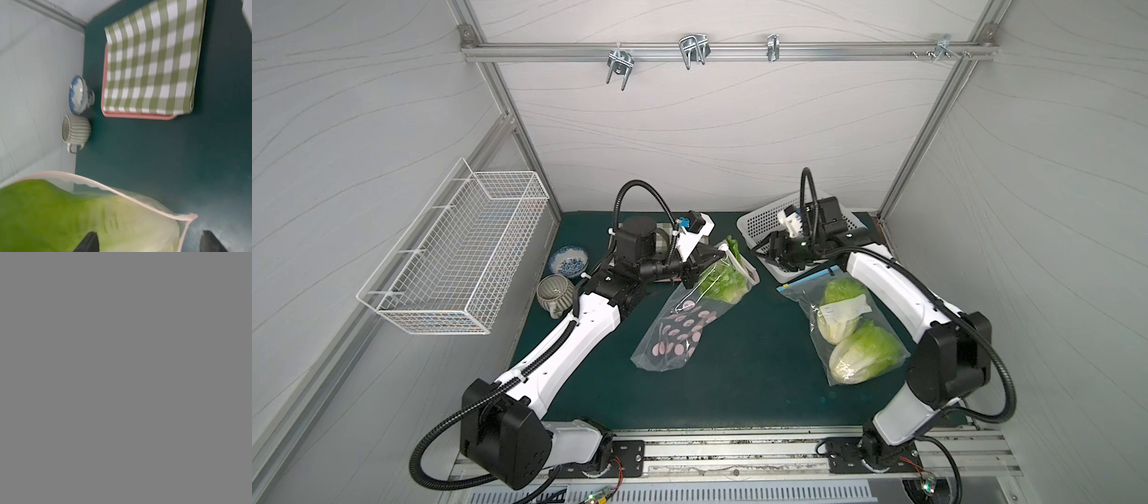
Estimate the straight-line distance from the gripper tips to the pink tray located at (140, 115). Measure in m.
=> 0.353 meters
